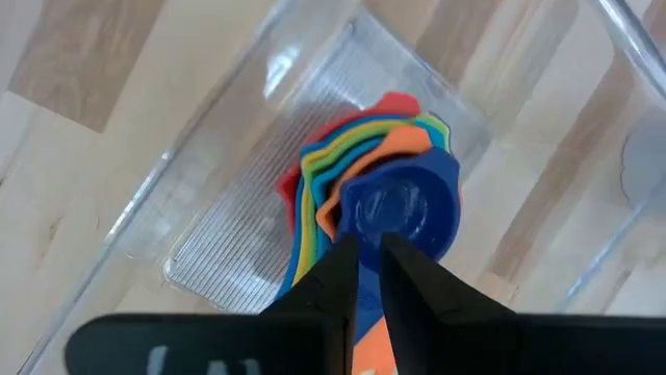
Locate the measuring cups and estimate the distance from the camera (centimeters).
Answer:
(385, 188), 14.3 centimeters

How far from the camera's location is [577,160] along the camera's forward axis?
252mm

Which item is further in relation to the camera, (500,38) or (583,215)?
(583,215)

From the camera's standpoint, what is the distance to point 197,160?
197 millimetres

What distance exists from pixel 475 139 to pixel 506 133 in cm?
2.5

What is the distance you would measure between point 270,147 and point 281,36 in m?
0.064

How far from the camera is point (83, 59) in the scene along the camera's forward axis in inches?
6.90

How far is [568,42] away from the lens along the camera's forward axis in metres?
0.232

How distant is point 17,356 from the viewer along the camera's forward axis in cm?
19.6

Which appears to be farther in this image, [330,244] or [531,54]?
[531,54]

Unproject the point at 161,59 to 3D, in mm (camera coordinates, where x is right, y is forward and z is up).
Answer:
(-95, 183, 71)

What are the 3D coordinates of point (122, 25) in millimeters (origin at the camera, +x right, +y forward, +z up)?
(-113, 176, 86)

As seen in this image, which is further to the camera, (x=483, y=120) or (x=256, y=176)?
(x=483, y=120)

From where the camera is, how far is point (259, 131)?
201 mm

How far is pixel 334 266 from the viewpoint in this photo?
0.079 meters

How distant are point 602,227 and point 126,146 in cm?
34.7

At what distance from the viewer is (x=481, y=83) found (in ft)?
0.736

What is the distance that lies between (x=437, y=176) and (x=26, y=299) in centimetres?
23.6
